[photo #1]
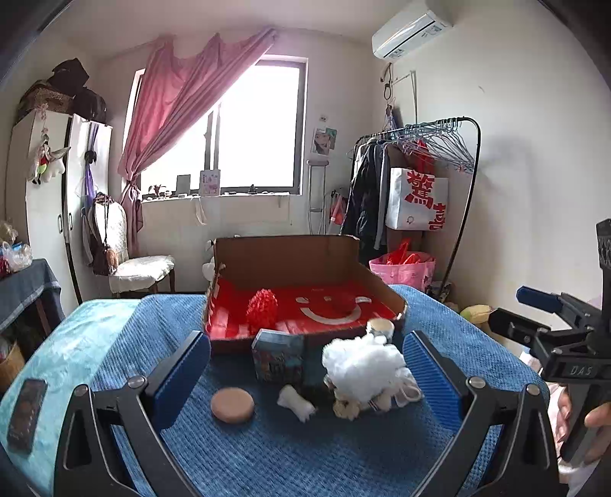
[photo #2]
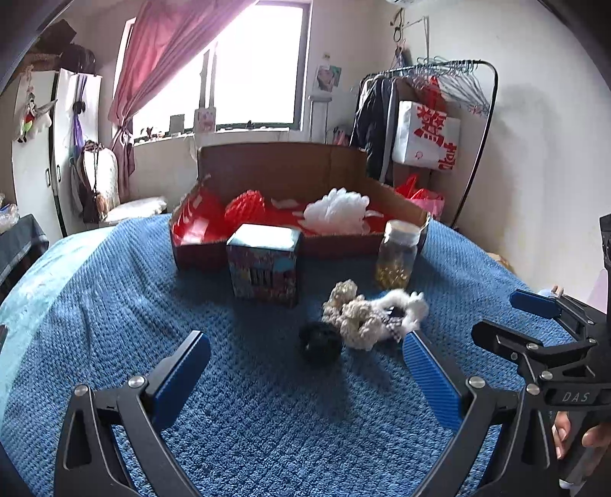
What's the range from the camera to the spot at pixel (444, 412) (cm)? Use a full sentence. The spot at pixel (444, 412) has a depth from the camera of 6.1 cm.
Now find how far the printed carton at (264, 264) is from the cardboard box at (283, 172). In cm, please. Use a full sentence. A string stretched from the cardboard box at (283, 172) to the printed carton at (264, 264) would measure 34.0 cm.
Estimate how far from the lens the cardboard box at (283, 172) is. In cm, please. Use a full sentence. The distance from the camera to the cardboard box at (283, 172) is 48.6 cm.
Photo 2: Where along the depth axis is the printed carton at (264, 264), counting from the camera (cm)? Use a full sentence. The camera is separated from the printed carton at (264, 264) by 21.3 cm.
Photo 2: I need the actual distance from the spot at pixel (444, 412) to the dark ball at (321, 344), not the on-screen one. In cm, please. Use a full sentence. Going straight from the spot at pixel (444, 412) to the dark ball at (321, 344) covers 11.0 cm.
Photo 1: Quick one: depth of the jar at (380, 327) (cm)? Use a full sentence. Looking through the camera, the jar at (380, 327) is about 32.5 cm away.
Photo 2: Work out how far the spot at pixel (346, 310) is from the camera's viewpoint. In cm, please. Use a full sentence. Measured from the camera, the spot at pixel (346, 310) is 19.6 cm away.
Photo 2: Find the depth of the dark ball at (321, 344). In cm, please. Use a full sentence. From the lens, the dark ball at (321, 344) is about 16.3 cm away.
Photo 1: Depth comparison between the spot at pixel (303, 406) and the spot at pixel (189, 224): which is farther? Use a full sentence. Between the spot at pixel (303, 406) and the spot at pixel (189, 224), the greater distance from the camera belongs to the spot at pixel (189, 224).
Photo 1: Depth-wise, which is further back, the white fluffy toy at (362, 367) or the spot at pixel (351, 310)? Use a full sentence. Of the white fluffy toy at (362, 367) and the spot at pixel (351, 310), the camera is farther from the spot at pixel (351, 310).
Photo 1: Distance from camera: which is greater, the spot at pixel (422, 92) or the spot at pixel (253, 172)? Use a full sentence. Of the two, the spot at pixel (422, 92) and the spot at pixel (253, 172), the farther is the spot at pixel (253, 172).
